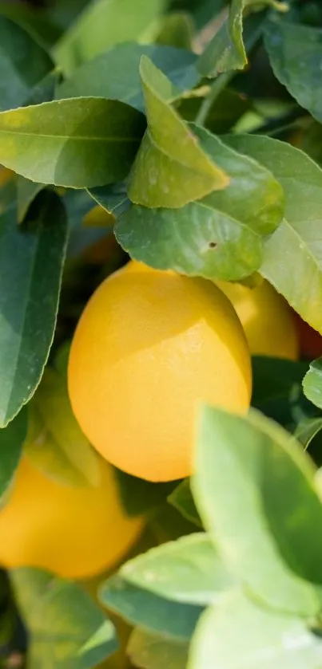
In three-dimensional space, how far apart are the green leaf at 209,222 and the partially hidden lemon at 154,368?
About 0.056 m.
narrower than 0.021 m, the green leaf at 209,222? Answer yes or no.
No.
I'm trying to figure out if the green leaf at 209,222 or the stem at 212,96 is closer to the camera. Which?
I'd say the green leaf.
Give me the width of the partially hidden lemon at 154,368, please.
Probably around 0.062 m.
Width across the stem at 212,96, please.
About 0.003 m.
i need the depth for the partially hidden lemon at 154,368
Its depth is about 0.401 m.
